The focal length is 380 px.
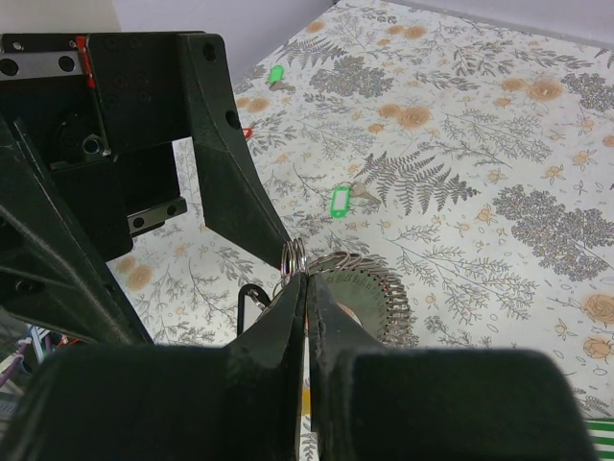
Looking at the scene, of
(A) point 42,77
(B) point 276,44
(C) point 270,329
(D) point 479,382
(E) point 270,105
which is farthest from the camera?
(B) point 276,44

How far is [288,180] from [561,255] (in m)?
0.346

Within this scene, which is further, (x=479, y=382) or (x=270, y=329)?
(x=270, y=329)

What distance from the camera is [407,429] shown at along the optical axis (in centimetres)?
3.0

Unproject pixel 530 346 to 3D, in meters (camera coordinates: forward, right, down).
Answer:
(0.339, 0.200, 0.102)

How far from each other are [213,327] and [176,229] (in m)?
0.183

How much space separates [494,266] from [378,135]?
0.250m

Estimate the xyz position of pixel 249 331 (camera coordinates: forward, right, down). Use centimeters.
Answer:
(8.9, -1.4, 2.3)

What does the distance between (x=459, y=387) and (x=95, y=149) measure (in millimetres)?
194

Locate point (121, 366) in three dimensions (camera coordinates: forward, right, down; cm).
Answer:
(3.4, -1.7, 1.2)

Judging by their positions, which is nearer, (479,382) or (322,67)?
(479,382)

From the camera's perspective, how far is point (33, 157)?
128 millimetres

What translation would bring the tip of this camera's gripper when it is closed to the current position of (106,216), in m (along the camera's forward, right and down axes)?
(0.030, -0.097, -0.027)

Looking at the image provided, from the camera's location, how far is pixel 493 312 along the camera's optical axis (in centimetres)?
36.4

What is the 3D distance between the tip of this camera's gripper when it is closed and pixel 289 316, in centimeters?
5.1

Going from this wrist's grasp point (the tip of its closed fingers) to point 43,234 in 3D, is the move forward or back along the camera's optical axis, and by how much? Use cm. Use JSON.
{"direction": "back", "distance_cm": 2.7}

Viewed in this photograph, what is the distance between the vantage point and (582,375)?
316 millimetres

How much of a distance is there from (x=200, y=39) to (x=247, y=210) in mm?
82

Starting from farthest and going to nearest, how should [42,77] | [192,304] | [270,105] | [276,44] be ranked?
1. [276,44]
2. [270,105]
3. [192,304]
4. [42,77]

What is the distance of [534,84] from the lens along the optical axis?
0.510 m

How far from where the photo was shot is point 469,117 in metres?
0.511

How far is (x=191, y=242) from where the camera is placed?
0.531 m

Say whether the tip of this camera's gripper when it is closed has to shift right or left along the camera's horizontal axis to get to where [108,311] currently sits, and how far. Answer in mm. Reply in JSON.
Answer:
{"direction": "left", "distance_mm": 66}

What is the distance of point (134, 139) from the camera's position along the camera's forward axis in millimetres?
177

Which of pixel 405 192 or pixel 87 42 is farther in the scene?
pixel 405 192

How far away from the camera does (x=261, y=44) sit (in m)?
0.803

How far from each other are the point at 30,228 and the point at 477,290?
14.67 inches
